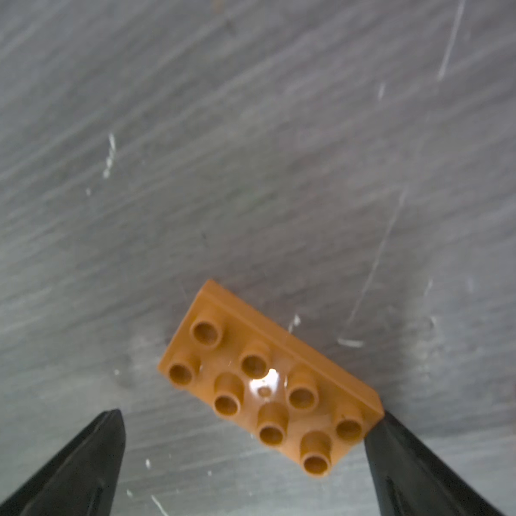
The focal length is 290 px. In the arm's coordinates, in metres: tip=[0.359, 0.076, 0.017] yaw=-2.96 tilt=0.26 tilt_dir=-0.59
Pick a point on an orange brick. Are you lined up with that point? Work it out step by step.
Orange brick: pixel (269, 384)
Spot straight below the gripper: (256, 424)
Offset right in the picture ≈ 0.004 m
Offset up in the picture ≈ 0.019 m
Picture right, in the arm's axes = (cos(yaw), sin(yaw)) = (cos(-2.96), sin(-2.96)) = (-0.984, -0.181)
Picture up, in the arm's axes = (-sin(yaw), cos(yaw)) = (0.181, -0.984)
Move = offset right × picture right + offset up × picture up = 0.004 × (-0.984, -0.181) + 0.019 × (0.181, -0.984) = (0.000, -0.019) m
Goal = tip + move = (0.359, 0.076) + (0.000, -0.019) = (0.359, 0.057) m
Length of the move = √(0.000² + (-0.019)²) = 0.019 m
Lined up (within 0.02 m)? 0.019 < 0.02, so yes
